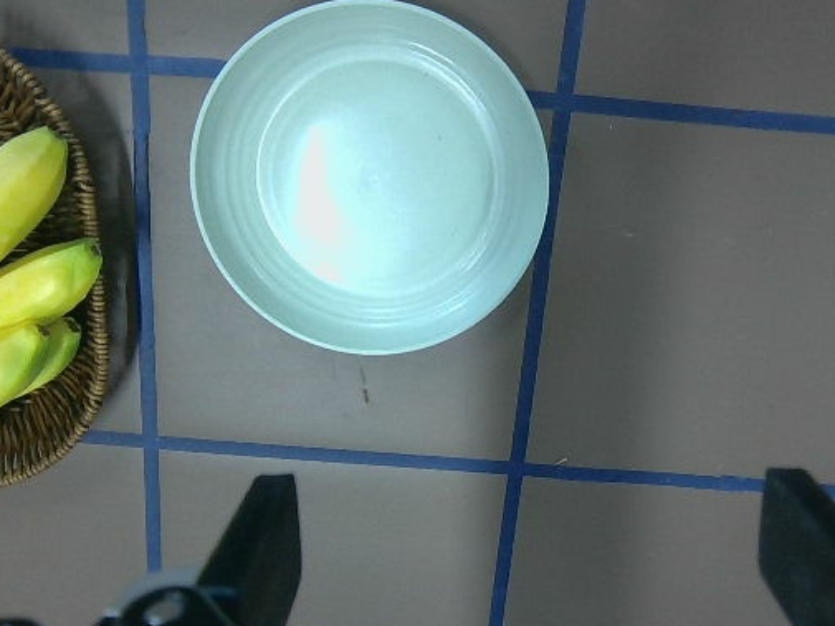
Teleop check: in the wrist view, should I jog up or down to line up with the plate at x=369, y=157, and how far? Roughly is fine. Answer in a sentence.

Seen from the wrist camera, the plate sits off the gripper axis vertically, at 6 cm up.

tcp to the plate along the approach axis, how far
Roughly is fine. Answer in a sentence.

In the pointing direction, the distance still to close between the jaws and the plate is 30 cm.

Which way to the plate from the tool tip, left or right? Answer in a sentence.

In this image, the plate sits on the gripper's left.

